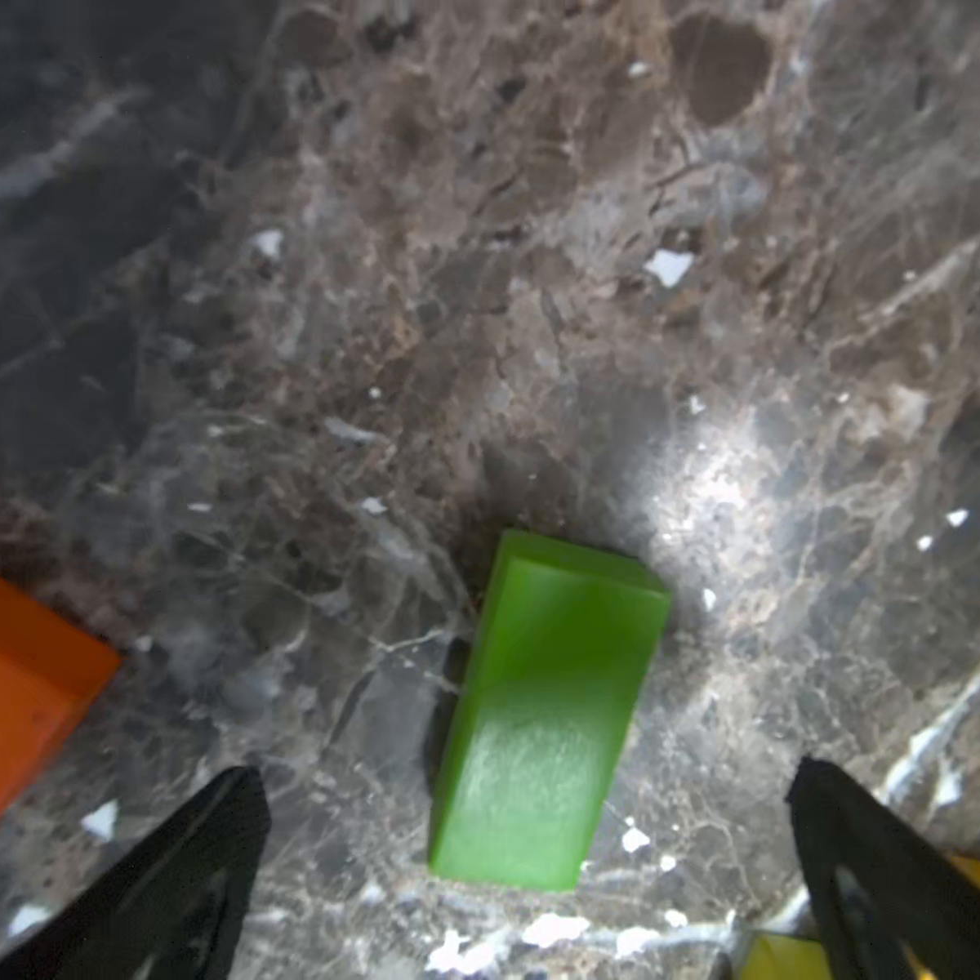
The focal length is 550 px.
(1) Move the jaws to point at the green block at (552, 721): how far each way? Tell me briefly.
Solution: About 0.6 cm to the right and 0.8 cm up.
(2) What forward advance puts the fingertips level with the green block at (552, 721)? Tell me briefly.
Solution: Roughly 0.6 cm.
